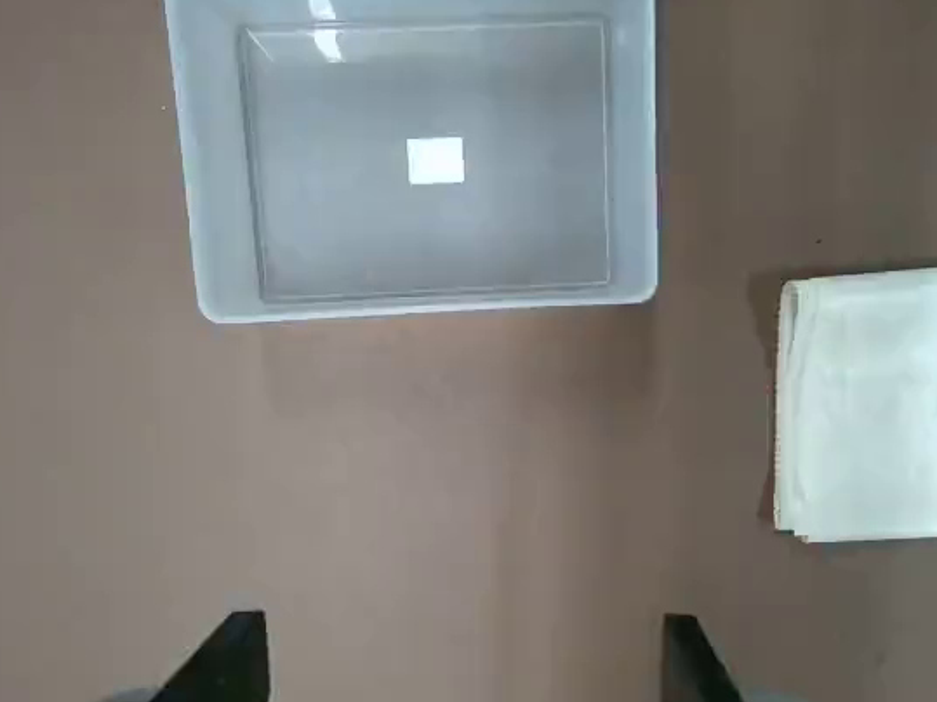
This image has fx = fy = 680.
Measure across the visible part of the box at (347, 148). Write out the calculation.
True size ≈ 32.7 cm
Opposite edges: (181, 151), (654, 145)
Apparent size = √((654 - 181)² + (151 - 145)²) = 473 px
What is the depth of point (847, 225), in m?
0.572
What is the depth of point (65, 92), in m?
0.536
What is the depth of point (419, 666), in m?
0.618
